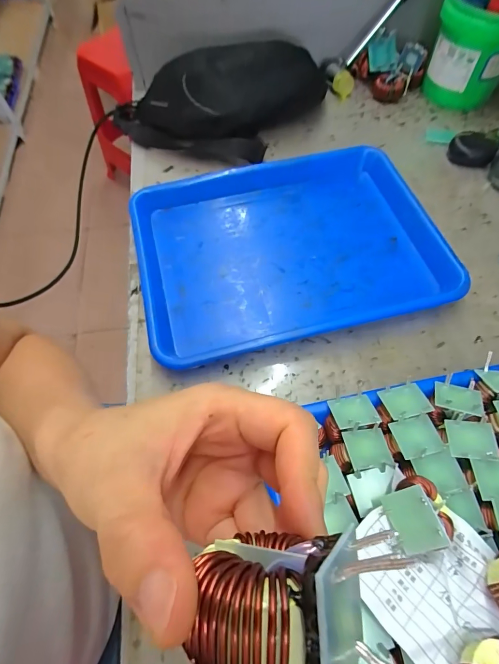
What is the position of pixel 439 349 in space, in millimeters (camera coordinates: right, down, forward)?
(194, 18, 347)

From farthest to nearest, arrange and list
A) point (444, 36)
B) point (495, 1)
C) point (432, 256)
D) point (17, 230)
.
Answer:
point (17, 230) → point (444, 36) → point (495, 1) → point (432, 256)

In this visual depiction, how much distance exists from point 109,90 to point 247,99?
1058 millimetres

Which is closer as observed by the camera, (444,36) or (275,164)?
(275,164)

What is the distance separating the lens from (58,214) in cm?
162.7

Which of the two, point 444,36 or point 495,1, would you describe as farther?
point 444,36

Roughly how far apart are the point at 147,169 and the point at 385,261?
36.5 cm

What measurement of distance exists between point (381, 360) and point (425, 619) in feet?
0.665

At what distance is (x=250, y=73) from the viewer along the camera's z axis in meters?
0.485

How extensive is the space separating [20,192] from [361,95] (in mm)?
1775

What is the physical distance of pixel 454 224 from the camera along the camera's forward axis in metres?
0.421

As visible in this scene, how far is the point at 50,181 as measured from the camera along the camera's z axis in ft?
5.781

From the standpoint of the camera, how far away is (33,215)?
5.346 ft

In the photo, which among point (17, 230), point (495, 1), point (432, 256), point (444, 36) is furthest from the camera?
point (17, 230)

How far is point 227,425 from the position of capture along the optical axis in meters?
0.127

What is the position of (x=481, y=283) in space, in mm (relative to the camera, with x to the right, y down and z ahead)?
(259, -54, 381)

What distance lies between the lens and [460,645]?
0.651 ft

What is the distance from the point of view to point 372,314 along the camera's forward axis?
0.338 meters

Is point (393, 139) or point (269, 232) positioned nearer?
point (269, 232)

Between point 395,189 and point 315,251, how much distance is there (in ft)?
0.439

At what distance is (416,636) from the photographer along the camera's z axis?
0.197m

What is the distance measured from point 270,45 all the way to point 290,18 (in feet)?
0.246

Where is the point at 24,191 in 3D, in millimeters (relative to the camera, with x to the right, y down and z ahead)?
(-1107, -690, 1720)
